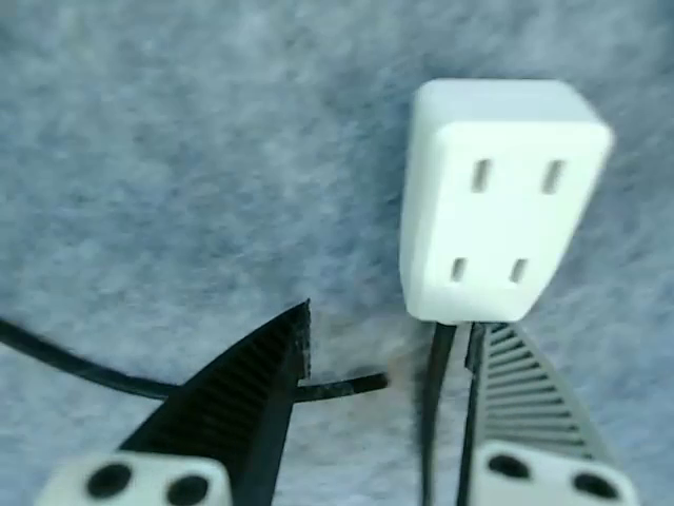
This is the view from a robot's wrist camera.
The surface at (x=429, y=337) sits 5 in from the camera.
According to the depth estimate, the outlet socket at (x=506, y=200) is 3 in from the camera.
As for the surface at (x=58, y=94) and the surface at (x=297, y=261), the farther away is the surface at (x=297, y=261).
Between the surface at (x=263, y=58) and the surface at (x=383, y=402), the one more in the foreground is the surface at (x=263, y=58).
